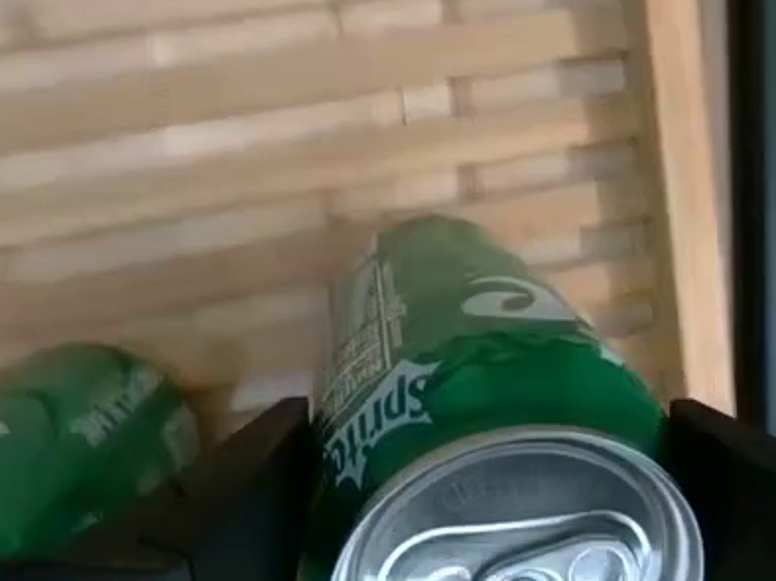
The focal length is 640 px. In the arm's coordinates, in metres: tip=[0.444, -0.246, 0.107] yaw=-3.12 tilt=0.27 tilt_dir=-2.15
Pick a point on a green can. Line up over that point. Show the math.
Green can: pixel (481, 434)
Where the gripper would land: (507, 423)
Gap right in the picture ≈ -0.011 m
Gap up in the picture ≈ 0.008 m
Picture right, in the arm's axes = (cos(yaw), sin(yaw)) = (cos(-3.12), sin(-3.12)) = (-1.000, -0.022)
Picture up, in the arm's axes = (-sin(yaw), cos(yaw)) = (0.022, -1.000)
Move = gap right × picture right + gap up × picture up = -0.011 × (-1.000, -0.022) + 0.008 × (0.022, -1.000) = (0.011, -0.008) m
New position = tip + move = (0.444, -0.246) + (0.011, -0.008) = (0.455, -0.254) m
Distance to move = √(0.011² + (-0.008)²) = 0.014 m
Lined up before the move (within 0.02 m)? 0.014 < 0.02, so yes
